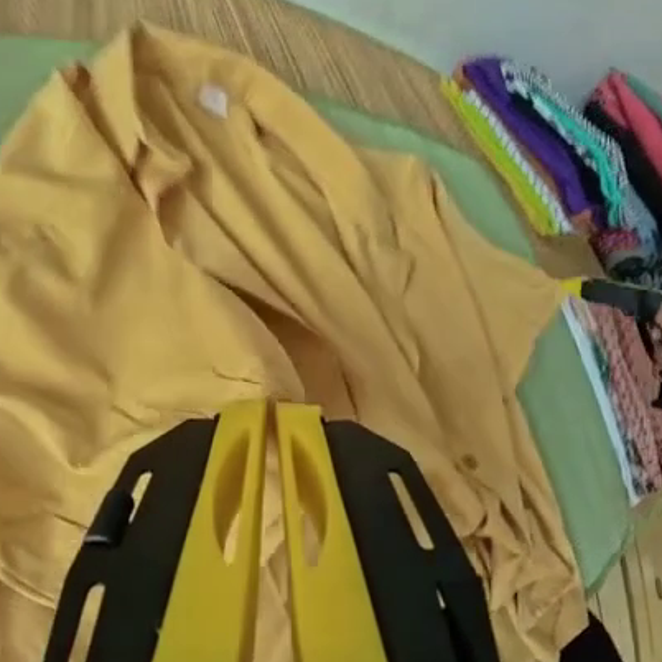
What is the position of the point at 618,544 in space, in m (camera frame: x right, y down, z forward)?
(0.361, 0.239, 0.470)

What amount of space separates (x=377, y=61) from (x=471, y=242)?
32.9 cm

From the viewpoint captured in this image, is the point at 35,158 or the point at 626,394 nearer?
the point at 35,158

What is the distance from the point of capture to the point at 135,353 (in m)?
0.23

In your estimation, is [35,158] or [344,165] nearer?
[35,158]

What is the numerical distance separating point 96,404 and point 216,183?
19.0cm

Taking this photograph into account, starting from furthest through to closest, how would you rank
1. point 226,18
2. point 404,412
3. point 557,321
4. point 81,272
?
1. point 557,321
2. point 226,18
3. point 404,412
4. point 81,272

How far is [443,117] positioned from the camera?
68.5 centimetres

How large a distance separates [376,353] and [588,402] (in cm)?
38.3

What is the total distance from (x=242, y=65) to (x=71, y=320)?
0.29 metres

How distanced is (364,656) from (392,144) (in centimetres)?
54.8

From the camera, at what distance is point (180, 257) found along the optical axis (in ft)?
0.92

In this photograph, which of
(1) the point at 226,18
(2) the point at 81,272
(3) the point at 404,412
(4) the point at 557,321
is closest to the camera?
(2) the point at 81,272

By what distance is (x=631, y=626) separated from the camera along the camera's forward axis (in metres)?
1.11

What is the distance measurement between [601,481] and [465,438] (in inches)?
11.28

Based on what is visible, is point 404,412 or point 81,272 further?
point 404,412

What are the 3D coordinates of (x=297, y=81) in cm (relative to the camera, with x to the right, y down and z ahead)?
(-3.0, -27.6, 47.9)

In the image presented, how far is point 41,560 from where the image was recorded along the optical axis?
0.16 meters

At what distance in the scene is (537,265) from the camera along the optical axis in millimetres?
651

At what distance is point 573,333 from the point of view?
612 mm

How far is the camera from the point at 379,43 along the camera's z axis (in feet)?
2.23

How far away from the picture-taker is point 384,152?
49.8cm

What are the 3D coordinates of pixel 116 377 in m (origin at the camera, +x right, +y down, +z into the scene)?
(-0.111, 0.022, 0.223)
